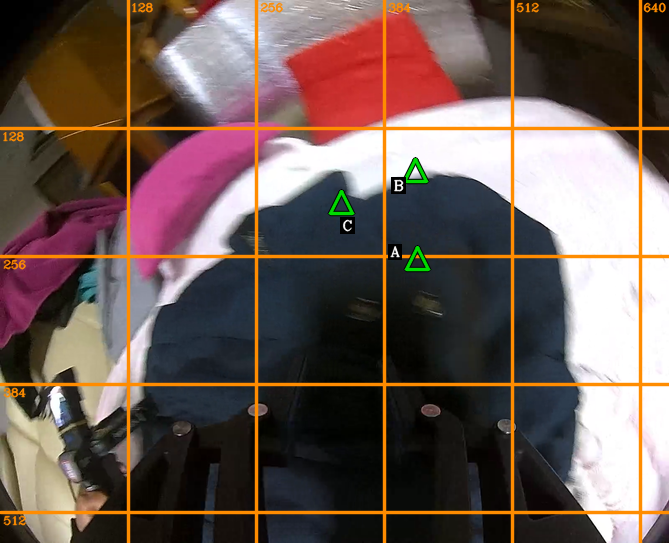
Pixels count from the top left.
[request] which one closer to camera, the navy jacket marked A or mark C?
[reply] The navy jacket marked A is nearer.
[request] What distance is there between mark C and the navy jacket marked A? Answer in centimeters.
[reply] Looks like 12.3 centimetres.
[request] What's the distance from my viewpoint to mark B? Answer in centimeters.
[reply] It's roughly 28.9 centimetres from the lens.
